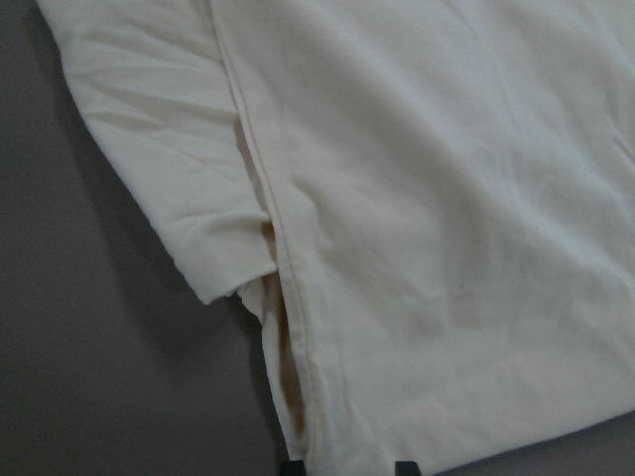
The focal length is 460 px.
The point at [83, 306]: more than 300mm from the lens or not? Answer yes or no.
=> no
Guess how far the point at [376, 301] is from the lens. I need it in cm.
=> Roughly 17.2cm from the viewpoint.
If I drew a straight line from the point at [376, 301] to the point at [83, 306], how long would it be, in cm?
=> Somewhere around 10.1cm.
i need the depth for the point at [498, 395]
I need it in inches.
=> I'd estimate 7.1in.
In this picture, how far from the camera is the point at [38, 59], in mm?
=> Around 164mm.
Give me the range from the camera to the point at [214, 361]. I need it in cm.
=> Depth: 16.0cm.
